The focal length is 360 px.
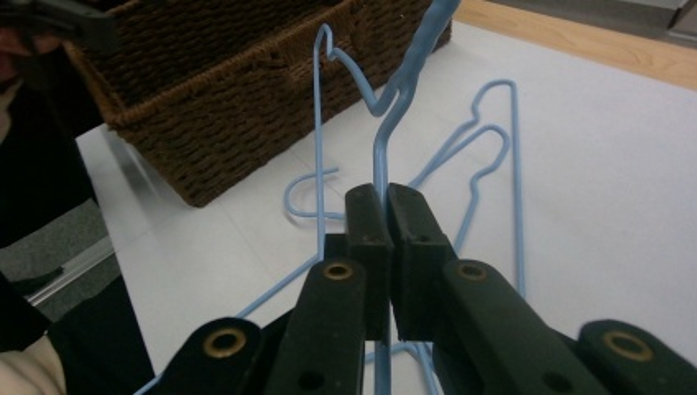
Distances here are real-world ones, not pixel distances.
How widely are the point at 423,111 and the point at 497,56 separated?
4.77 inches

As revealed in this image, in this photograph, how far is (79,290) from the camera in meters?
1.21

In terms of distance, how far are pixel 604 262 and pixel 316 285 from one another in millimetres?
256

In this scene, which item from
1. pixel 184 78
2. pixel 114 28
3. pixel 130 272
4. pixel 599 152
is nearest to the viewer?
pixel 114 28

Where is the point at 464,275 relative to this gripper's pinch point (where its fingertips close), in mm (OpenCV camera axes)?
(14, 9, -43)

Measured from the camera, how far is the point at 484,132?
343mm

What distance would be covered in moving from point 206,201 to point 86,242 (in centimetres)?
129.1

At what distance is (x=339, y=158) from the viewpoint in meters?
0.36

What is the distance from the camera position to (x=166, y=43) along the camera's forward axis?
48.2 cm

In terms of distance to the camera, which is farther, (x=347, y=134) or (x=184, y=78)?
(x=184, y=78)

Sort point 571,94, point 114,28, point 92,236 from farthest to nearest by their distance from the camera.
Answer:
point 92,236 → point 571,94 → point 114,28

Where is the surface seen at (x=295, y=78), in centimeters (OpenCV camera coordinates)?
(-5.0, -11.3, 34.1)

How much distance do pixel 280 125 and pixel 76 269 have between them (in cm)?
129.8

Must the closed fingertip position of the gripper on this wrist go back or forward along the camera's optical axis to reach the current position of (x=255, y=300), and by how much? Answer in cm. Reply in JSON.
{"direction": "forward", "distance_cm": 16.8}

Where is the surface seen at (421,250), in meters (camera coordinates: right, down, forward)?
(0.015, 0.011, 0.075)

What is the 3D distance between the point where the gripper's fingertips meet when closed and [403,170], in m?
0.23

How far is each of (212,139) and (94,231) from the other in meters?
1.34

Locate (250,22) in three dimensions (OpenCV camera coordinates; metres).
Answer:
(-0.147, -0.264, 0.538)

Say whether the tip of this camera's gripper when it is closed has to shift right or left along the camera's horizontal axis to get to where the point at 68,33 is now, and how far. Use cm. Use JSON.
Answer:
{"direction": "left", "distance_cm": 17.8}

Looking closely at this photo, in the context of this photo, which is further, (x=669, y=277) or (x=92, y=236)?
(x=92, y=236)

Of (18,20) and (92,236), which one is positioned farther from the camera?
(92,236)

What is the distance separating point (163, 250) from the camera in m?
0.33

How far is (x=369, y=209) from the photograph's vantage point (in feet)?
0.30

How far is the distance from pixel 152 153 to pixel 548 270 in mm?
319

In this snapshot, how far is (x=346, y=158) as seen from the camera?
14.16 inches

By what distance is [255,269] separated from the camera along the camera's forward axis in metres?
0.30

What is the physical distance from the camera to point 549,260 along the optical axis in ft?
0.83
